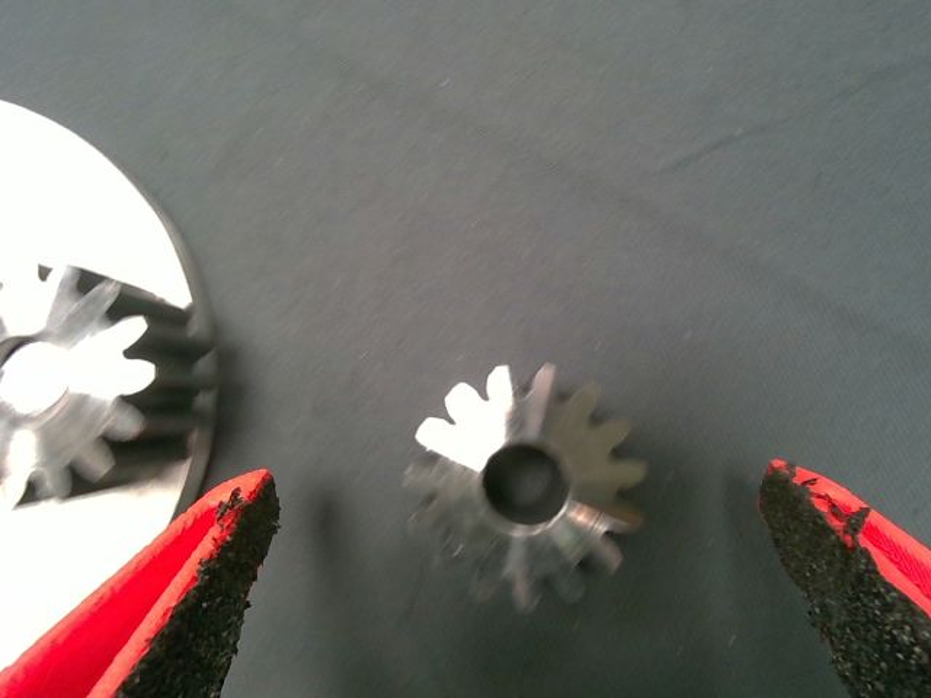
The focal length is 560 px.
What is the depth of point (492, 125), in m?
0.128
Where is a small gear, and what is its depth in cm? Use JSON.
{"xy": [518, 479], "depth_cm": 11.4}
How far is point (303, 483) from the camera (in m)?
0.122
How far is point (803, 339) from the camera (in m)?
0.121
